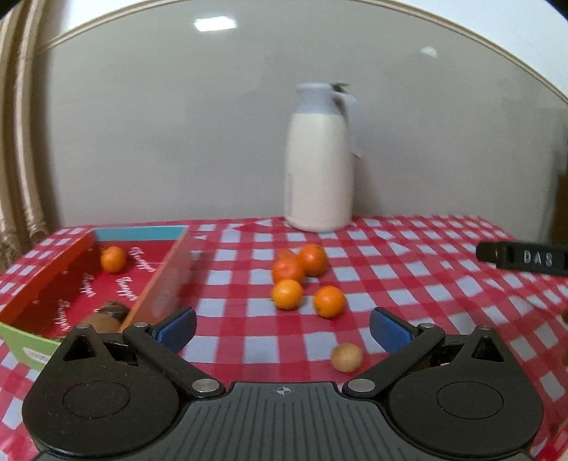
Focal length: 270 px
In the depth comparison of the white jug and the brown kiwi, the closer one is the brown kiwi.
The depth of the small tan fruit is 189 mm.
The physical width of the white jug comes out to 119 mm.
